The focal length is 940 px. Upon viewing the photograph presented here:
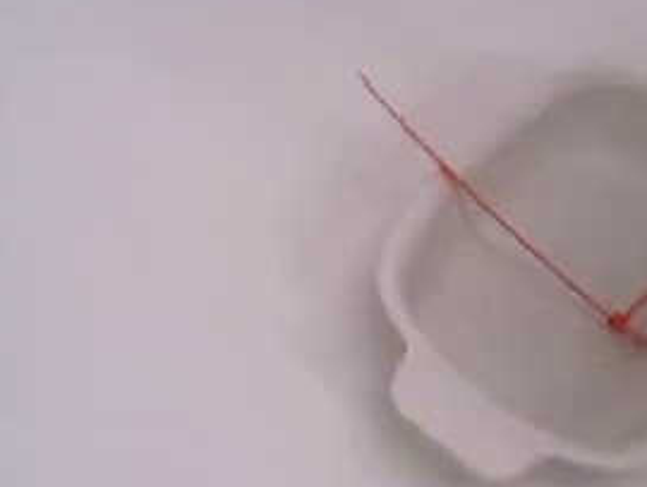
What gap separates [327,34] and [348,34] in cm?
1.1

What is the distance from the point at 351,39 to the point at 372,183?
9.3 cm

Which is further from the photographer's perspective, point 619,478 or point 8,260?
point 8,260

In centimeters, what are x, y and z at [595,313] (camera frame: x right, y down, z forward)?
(12.0, 3.1, 40.0)

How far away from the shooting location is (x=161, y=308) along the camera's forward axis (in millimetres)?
395

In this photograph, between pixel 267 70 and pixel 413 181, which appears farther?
pixel 267 70

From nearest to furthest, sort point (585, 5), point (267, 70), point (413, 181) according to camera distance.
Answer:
point (413, 181)
point (267, 70)
point (585, 5)

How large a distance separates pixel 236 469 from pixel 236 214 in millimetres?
117

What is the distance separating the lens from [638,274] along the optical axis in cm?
41.2

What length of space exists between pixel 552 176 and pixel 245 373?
17.3cm

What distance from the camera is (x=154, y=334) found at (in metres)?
0.39

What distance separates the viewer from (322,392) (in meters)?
0.38

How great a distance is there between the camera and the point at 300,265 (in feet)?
1.35

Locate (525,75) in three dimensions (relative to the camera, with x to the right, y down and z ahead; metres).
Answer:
(0.106, -0.088, 0.482)

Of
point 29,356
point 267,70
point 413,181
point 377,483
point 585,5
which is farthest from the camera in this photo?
point 585,5

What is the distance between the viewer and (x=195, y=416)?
0.37 meters

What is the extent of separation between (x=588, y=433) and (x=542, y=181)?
128mm

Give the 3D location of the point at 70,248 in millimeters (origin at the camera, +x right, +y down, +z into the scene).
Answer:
(-102, 2, 410)

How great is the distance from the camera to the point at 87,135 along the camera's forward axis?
1.457 ft

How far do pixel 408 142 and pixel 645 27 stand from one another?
16.8 cm

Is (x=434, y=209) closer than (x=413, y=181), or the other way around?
(x=434, y=209)

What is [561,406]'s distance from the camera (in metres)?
0.37

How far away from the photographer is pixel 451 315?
1.297 feet
